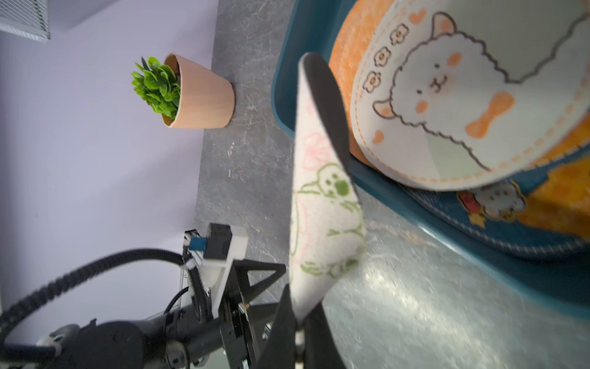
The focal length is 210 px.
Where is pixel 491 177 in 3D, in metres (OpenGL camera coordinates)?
(0.153, 0.003, -0.160)

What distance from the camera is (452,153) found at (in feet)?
0.57

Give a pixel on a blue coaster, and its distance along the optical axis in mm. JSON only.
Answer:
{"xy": [497, 208], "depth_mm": 179}

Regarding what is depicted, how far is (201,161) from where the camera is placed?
1.930 feet

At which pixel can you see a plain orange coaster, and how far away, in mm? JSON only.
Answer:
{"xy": [346, 44], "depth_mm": 254}

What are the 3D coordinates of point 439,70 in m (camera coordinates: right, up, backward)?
(0.127, 0.091, -0.181)

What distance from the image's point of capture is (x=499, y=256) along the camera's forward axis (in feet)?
0.52

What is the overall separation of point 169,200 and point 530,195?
71.7 centimetres

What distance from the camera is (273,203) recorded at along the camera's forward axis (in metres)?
0.39

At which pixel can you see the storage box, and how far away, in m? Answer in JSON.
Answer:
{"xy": [285, 67], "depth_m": 0.278}

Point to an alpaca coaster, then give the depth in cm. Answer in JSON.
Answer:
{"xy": [447, 96], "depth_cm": 17.7}

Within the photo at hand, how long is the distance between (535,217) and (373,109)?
0.523 feet

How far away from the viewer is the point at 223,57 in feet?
1.60

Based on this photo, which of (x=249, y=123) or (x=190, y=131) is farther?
(x=190, y=131)

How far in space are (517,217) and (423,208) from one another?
7.1 centimetres

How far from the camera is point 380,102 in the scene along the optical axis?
0.714 feet

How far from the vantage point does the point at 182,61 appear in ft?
1.26

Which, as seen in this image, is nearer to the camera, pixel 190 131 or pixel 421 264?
pixel 421 264

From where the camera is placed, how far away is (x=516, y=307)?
0.612ft

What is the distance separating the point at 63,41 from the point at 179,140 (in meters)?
0.26

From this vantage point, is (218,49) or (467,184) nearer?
(467,184)
